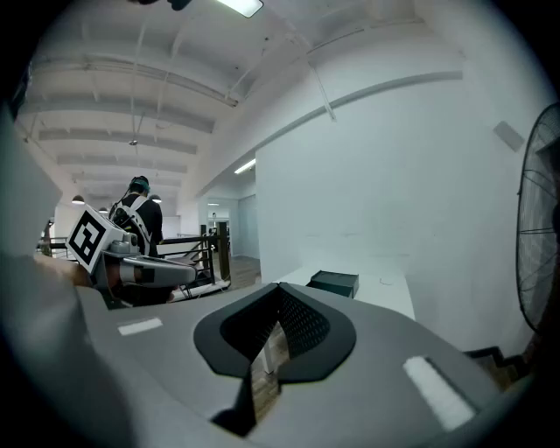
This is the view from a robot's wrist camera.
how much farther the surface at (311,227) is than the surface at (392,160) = 403 millimetres
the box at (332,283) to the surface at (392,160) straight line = 833 millimetres
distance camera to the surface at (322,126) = 957 millimetres
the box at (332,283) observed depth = 619 millimetres
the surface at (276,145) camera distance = 1298 millimetres
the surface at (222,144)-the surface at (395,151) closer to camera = The surface at (395,151)
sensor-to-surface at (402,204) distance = 637 millimetres
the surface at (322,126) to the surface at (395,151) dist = 612 millimetres
